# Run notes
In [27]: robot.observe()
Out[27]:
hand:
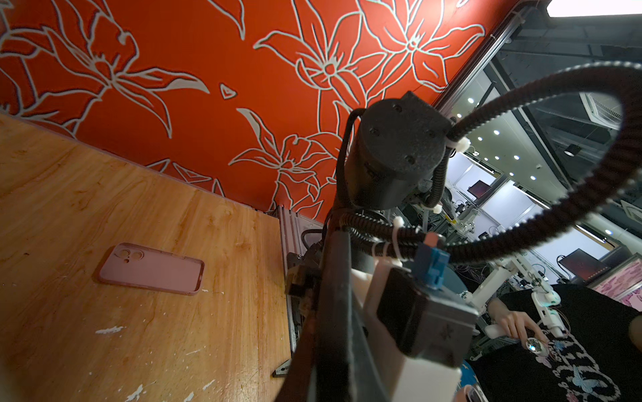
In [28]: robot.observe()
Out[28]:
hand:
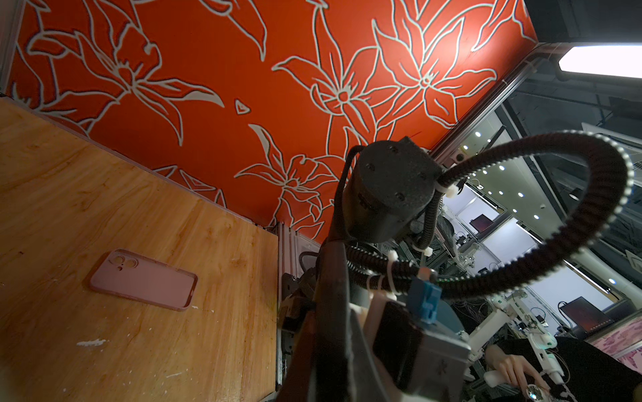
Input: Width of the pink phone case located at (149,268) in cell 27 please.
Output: 2.9in
